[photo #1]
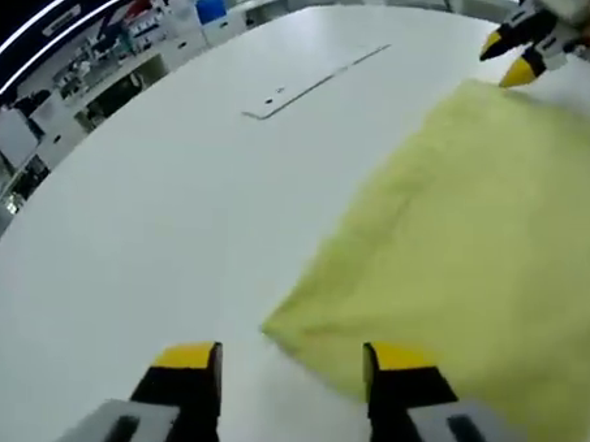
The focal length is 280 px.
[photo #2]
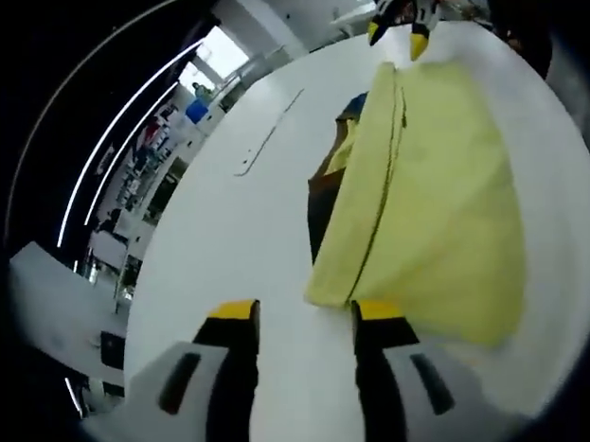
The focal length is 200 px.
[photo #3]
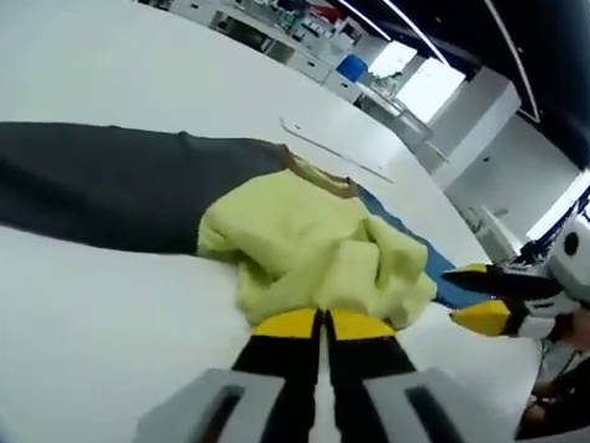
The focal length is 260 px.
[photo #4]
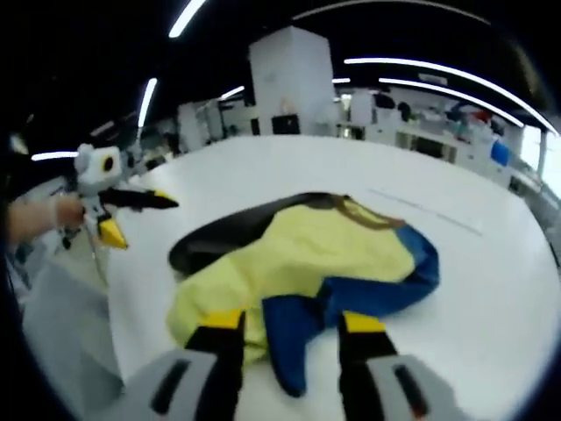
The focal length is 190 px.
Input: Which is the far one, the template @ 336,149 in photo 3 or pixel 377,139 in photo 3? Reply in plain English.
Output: Out of the template @ 336,149 in photo 3 and pixel 377,139 in photo 3, the one further from the camera is pixel 377,139 in photo 3.
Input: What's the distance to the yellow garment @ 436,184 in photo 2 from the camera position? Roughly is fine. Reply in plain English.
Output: The range from the camera to the yellow garment @ 436,184 in photo 2 is 14 centimeters.
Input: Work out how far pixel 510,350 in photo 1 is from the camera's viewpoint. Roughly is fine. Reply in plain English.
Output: The picture puts pixel 510,350 in photo 1 at a depth of 10 centimeters.
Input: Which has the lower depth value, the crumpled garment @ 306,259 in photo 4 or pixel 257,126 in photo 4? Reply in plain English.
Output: Comparing the crumpled garment @ 306,259 in photo 4 with pixel 257,126 in photo 4, the nearer to the camera is the crumpled garment @ 306,259 in photo 4.
